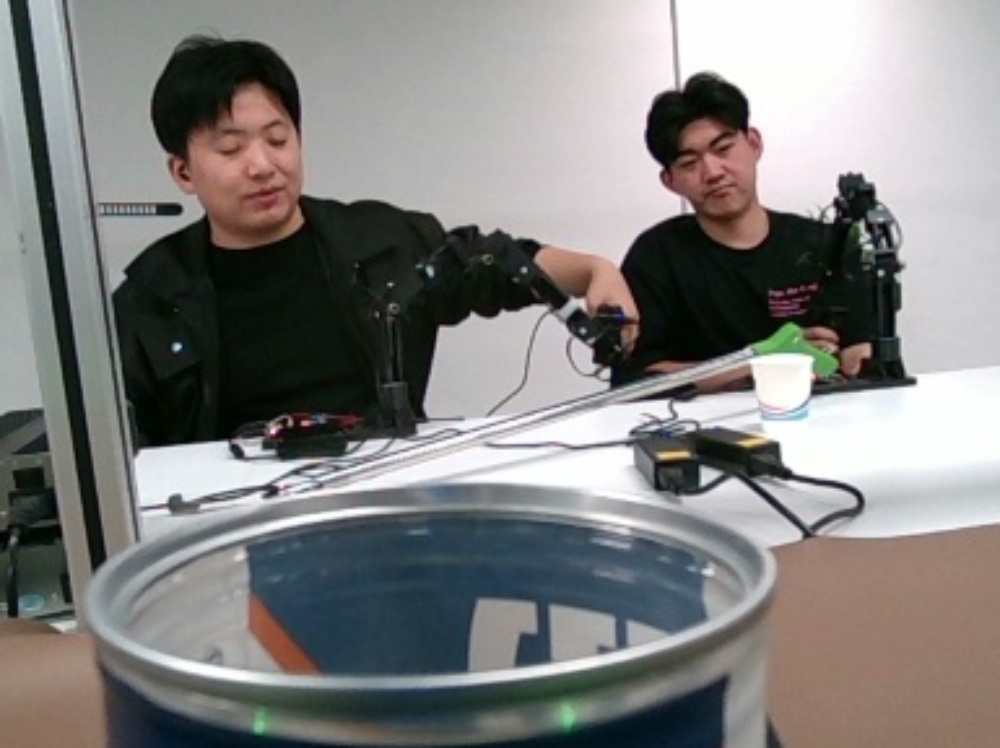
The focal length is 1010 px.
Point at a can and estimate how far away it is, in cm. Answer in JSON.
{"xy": [435, 731], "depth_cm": 9.4}
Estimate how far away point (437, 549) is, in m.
0.164
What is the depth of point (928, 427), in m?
1.100
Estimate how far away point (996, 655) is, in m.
0.542
